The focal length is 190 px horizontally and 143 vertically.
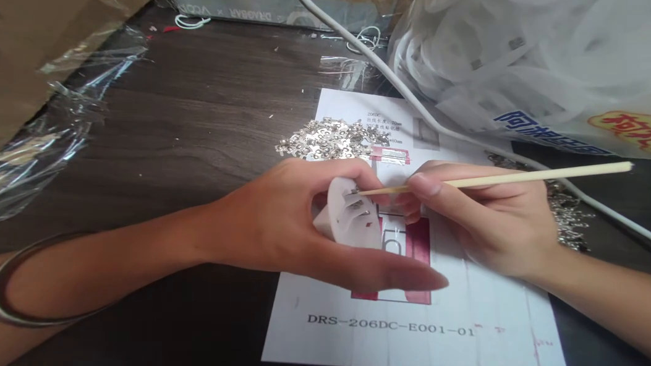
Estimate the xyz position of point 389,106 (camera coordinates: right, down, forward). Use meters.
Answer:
(0.069, -0.110, 0.201)

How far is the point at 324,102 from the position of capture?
0.193 m

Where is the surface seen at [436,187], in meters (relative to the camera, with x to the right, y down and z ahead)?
(0.060, 0.003, 0.107)

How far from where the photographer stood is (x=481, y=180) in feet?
0.364

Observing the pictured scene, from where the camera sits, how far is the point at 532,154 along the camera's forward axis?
0.204 meters

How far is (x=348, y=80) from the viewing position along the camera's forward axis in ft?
0.667

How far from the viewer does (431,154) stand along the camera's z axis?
0.193 m

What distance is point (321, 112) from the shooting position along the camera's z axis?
0.190 metres

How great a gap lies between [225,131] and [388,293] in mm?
224

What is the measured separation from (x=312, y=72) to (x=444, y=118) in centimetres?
15.6

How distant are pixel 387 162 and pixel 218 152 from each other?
15.5cm

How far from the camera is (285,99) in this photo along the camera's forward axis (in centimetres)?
18.9

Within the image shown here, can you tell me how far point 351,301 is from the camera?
0.153 meters

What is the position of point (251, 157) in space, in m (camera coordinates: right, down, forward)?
(-0.067, -0.031, 0.171)

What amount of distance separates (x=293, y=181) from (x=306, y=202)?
0.016m

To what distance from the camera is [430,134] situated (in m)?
0.198

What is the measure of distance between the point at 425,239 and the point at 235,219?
0.150 meters
